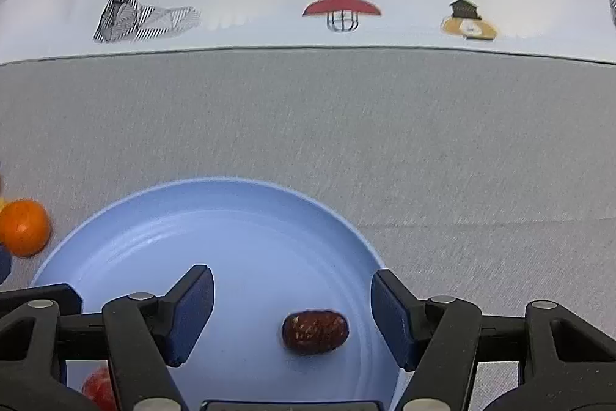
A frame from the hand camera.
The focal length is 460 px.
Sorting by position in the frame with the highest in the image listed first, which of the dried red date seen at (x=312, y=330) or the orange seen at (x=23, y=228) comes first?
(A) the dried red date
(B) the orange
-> B
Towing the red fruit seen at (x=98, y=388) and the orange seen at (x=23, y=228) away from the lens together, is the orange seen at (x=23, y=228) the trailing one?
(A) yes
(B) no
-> B
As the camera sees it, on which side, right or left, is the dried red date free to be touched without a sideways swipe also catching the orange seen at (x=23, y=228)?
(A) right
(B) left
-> A
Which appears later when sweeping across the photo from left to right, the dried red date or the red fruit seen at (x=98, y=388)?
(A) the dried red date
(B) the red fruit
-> A
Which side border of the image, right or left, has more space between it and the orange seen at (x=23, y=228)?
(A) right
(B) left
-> A
